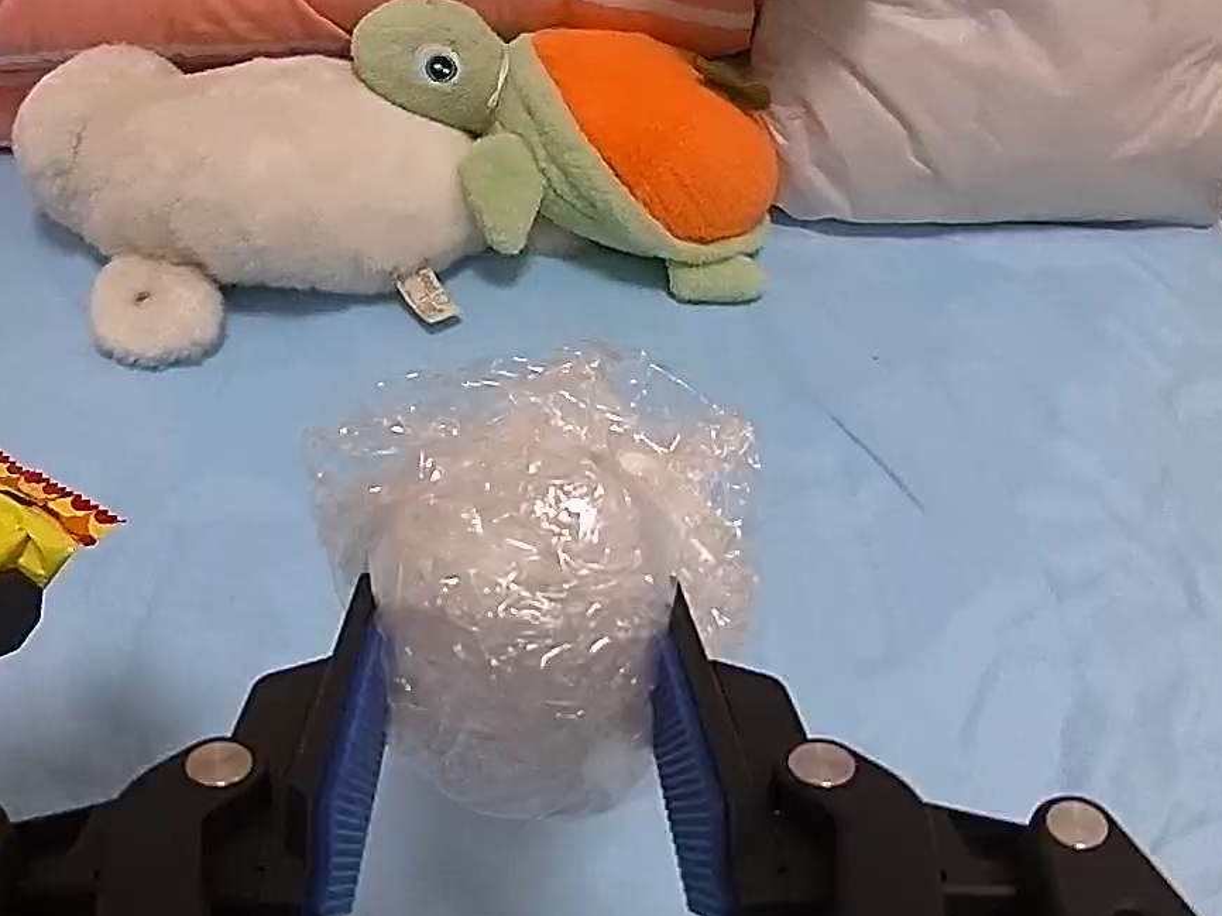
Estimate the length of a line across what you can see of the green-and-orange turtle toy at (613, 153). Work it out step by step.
Actual span ≈ 22.6 cm
Endpoints: (379, 94), (774, 195)
Apparent span = sqrt((774 - 379)^2 + (195 - 94)^2) = 408 px
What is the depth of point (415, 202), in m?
0.43
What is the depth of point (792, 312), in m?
0.47
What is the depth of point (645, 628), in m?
0.11
